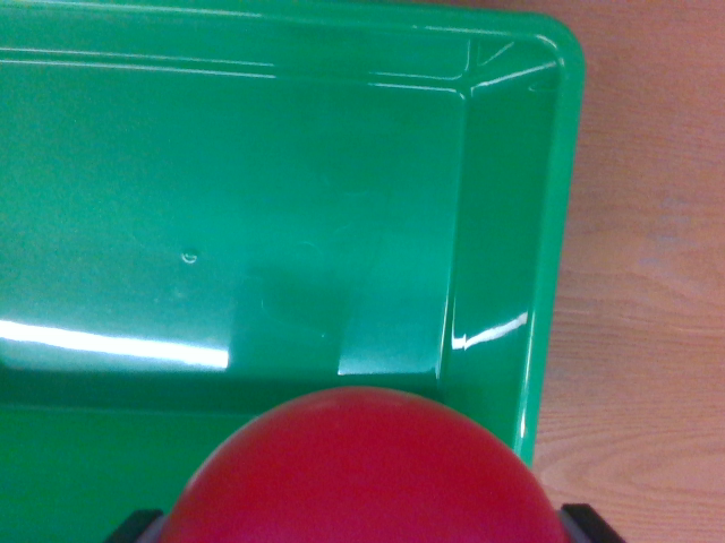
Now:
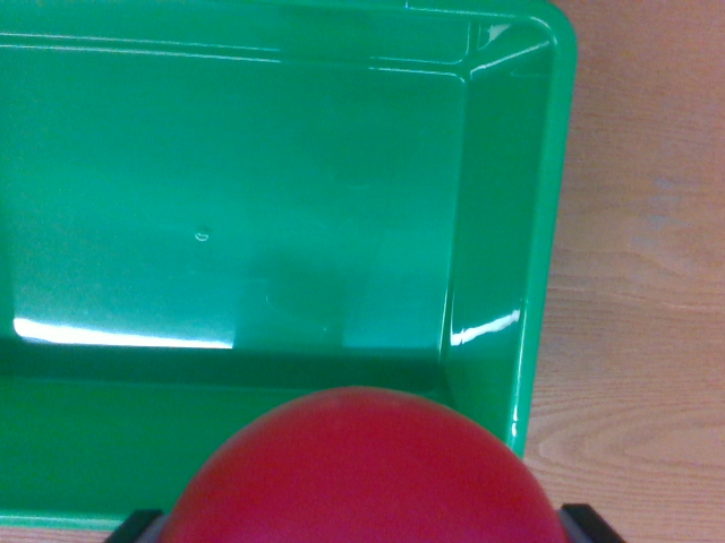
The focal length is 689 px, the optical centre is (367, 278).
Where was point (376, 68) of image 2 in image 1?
[372, 83]
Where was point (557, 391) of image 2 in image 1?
[561, 418]
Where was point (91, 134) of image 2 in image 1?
[73, 151]
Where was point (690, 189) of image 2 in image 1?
[700, 209]
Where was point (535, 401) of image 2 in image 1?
[537, 427]
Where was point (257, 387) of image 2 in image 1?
[248, 413]
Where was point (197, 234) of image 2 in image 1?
[184, 255]
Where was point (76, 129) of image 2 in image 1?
[58, 146]
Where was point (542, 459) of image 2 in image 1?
[544, 487]
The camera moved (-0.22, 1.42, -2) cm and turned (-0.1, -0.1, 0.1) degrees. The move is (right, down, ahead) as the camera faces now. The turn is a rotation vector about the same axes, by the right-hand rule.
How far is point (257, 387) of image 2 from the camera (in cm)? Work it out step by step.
Match in image 1: (248, 413)
Lens distortion: small
Without the rotation = (248, 413) rotated by (0.1, 0.1, -0.1) degrees = (250, 412)
Parallax in y = 412 − 387 = 25 px
Pixels from centre = 412 − 278 = 134 px
Depth = (focal length × move down − pixels from centre × move ahead) ÷ parallax = (689 × 1.42 − 134 × (-2)) ÷ 25 = (978.38 − (-268)) ÷ 25 = 1246.38 ÷ 25 = 49.9 cm
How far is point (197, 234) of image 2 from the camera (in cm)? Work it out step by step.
Match in image 1: (184, 255)
Lens distortion: small
Without the rotation = (184, 255) rotated by (0.1, 0.1, -0.1) degrees = (185, 254)
Parallax in y = 254 − 234 = 20 px
Pixels from centre = 254 − 278 = -24 px
Depth = (focal length × move down − pixels from centre × move ahead) ÷ parallax = (689 × 1.42 − (-24) × (-2)) ÷ 20 = (978.38 − 48) ÷ 20 = 930.38 ÷ 20 = 46.5 cm
